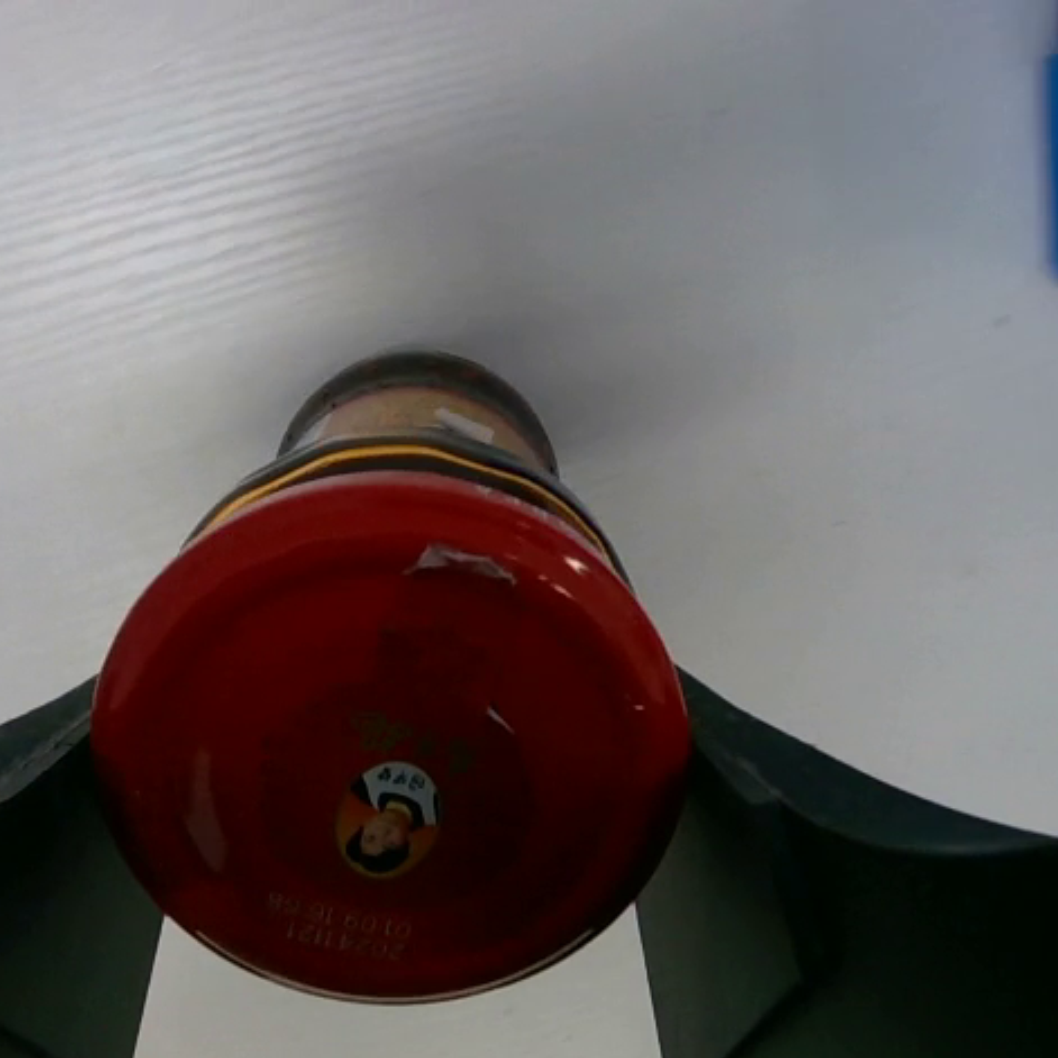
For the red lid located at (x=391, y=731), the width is 6.4 cm.
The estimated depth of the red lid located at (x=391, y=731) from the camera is 9.3 cm.
